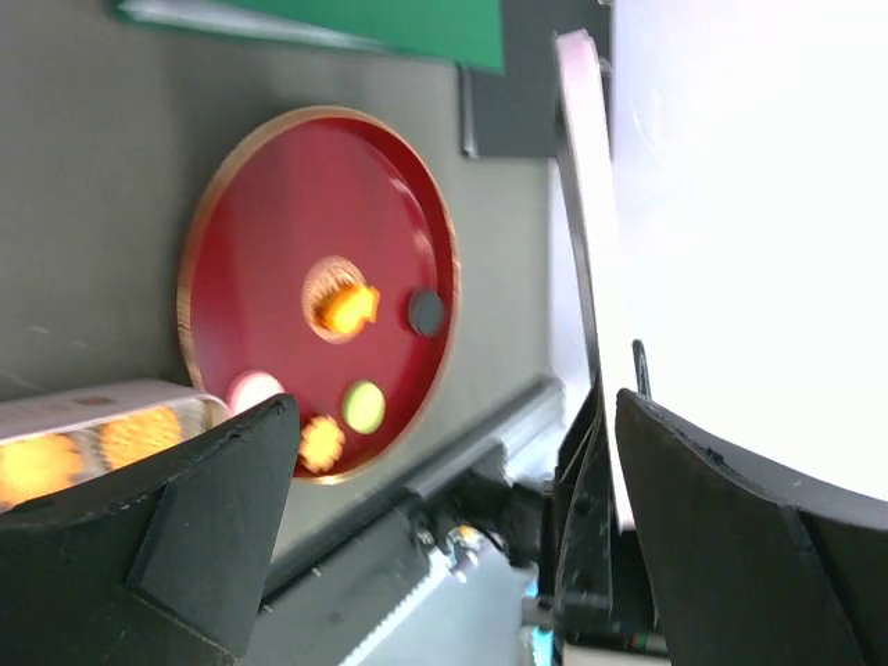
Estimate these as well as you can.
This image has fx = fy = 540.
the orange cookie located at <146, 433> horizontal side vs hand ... left
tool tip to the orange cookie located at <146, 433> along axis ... 8.2 centimeters
